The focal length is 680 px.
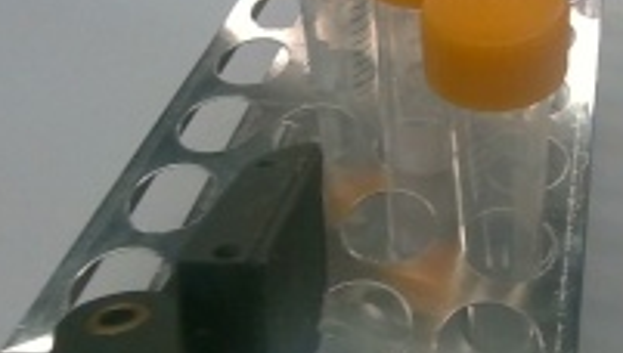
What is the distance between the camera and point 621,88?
26.0 centimetres

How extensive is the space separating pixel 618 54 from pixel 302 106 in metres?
0.18

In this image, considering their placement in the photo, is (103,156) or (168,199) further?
(103,156)

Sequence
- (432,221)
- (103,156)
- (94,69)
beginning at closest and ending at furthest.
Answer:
(432,221) < (103,156) < (94,69)

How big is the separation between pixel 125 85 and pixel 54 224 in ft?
0.24

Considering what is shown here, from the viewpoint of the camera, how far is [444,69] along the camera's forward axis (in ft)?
0.30

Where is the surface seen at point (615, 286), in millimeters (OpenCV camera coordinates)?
(96, 35, 199)

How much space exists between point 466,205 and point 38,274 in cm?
16.9

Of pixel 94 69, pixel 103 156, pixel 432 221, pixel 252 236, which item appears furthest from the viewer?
pixel 94 69

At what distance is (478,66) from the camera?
87 mm

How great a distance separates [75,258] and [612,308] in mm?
149

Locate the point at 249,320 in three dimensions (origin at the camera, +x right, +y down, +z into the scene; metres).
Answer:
(-0.006, 0.016, 0.075)

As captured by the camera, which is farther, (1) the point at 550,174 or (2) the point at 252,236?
(1) the point at 550,174

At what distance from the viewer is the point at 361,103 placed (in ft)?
0.53

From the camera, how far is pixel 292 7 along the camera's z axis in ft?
0.64

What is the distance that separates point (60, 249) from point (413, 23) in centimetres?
17.2

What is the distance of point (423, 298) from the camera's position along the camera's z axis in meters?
0.12

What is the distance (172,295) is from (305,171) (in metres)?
0.03

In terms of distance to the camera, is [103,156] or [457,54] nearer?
[457,54]

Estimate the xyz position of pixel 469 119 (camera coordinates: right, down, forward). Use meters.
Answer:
(0.023, -0.008, 0.096)

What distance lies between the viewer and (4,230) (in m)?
0.25

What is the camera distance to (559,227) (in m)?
0.13

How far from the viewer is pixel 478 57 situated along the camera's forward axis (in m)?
0.09
